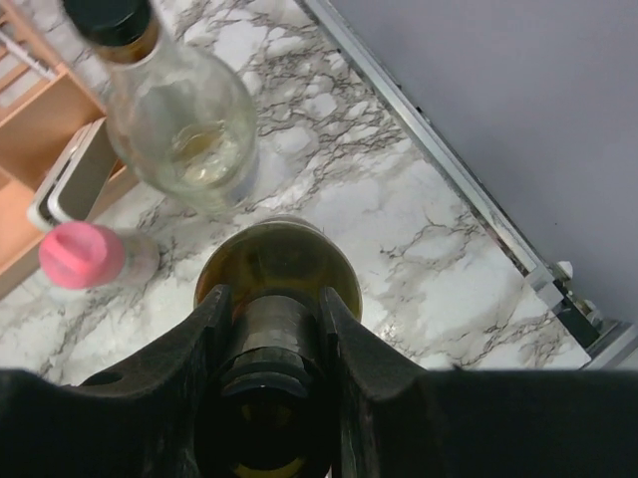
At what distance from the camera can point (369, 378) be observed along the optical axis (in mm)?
73

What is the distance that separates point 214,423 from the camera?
0.278 ft

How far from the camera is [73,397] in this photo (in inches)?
1.52

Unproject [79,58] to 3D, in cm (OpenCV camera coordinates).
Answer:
(-21.7, -16.4, 37.8)

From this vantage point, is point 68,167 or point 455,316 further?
point 455,316

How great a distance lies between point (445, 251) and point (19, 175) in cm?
35.8

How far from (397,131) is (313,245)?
26.2 cm

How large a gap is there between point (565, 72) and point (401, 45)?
0.16 metres

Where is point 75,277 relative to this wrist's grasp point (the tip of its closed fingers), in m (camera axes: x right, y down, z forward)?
(-0.130, 0.003, 0.098)

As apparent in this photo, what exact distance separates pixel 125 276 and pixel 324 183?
188 millimetres

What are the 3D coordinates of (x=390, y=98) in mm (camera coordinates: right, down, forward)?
(67, -133, 413)

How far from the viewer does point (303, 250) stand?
0.17 metres

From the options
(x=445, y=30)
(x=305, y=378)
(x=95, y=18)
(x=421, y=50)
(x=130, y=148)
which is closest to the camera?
(x=305, y=378)

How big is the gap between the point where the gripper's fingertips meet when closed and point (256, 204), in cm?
24.9

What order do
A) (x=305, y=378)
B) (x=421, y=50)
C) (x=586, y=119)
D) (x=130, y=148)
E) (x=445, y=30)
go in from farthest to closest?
(x=421, y=50) → (x=445, y=30) → (x=586, y=119) → (x=130, y=148) → (x=305, y=378)

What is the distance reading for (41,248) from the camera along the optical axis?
0.24 m

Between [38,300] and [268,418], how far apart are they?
36.7 centimetres

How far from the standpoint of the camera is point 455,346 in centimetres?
39.9

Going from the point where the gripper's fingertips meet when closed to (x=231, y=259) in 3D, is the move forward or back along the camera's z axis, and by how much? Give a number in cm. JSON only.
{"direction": "forward", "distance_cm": 2.2}

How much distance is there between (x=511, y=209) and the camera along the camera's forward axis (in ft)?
1.46

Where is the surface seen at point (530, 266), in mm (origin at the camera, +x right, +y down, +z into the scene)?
(204, 27, 428)

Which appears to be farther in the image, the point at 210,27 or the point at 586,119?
the point at 210,27

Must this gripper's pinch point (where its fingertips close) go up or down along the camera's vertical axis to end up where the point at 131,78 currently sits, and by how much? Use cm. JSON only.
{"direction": "up", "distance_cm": 8.5}

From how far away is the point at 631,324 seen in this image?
420 mm

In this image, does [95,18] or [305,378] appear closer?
[305,378]

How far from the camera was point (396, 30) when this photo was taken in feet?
1.29

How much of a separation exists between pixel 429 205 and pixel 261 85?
19.0 centimetres
